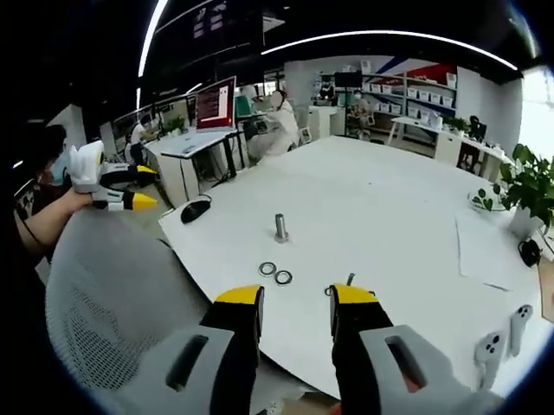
How far is the point at (180, 254) from me, looking through this camera?
=> 39.1cm.
closer one? the point at (294, 308) / the point at (231, 193)
=> The point at (294, 308).
Estimate the distance from the camera to the point at (420, 327).
=> 19.9cm.
Which is the more faraway one, the point at (239, 206) or the point at (318, 59)?
=> The point at (318, 59).
From where this photo was taken, how far away is the point at (323, 283)?
=> 31.3cm.
In the actual world, the point at (180, 254) is how far from the point at (294, 308)?
=> 31.1cm.
how far the point at (239, 206) from the point at (420, 327)
=> 55.9cm.
Please estimate how far the point at (318, 59) lies from the point at (231, 193).
=> 692.2cm.
